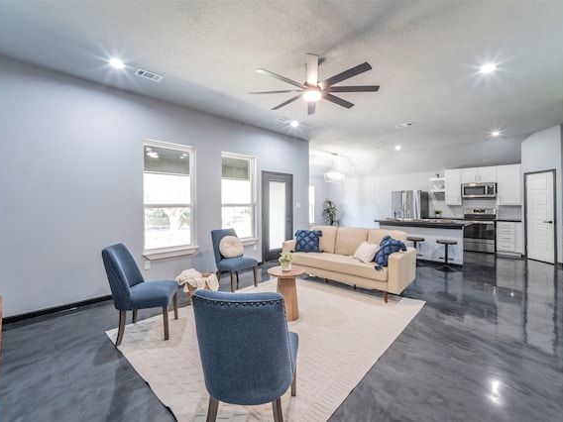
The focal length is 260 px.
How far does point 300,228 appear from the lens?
666 centimetres

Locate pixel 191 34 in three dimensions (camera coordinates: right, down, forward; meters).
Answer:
(-0.87, -1.74, 2.60)

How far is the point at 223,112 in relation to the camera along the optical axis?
189 inches

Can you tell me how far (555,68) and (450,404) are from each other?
13.1ft

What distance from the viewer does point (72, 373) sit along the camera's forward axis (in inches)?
87.2

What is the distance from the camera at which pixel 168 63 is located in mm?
3166

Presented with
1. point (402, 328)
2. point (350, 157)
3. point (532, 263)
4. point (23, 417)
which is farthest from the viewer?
point (350, 157)

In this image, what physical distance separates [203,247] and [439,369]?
3.90m

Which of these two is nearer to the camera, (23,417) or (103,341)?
(23,417)

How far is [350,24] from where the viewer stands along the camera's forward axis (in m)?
2.38

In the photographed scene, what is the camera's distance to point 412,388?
1.90 metres

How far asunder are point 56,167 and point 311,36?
3454mm

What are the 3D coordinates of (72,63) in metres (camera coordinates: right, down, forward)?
(-2.48, -1.75, 3.22)

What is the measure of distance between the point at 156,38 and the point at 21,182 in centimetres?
234

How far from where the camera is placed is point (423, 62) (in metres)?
3.00

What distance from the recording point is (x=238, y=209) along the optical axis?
553 centimetres

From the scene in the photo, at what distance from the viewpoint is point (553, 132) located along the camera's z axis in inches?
211

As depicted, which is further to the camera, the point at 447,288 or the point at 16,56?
the point at 447,288

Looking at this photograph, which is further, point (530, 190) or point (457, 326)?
point (530, 190)

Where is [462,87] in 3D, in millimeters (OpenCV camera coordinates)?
(2593, -1764, 3620)

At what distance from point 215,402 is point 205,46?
10.3 ft

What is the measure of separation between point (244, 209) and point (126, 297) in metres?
3.27

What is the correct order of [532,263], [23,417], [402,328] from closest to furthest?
[23,417] < [402,328] < [532,263]
